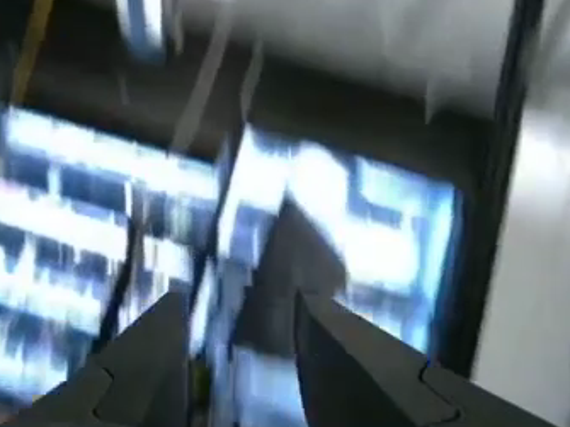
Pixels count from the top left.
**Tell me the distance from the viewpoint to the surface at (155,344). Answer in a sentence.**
The z-distance from the camera to the surface at (155,344) is 0.08 m.

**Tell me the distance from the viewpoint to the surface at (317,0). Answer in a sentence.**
The z-distance from the camera to the surface at (317,0) is 1.82 m.

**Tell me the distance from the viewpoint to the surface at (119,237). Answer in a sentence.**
The z-distance from the camera to the surface at (119,237) is 1.99 m.

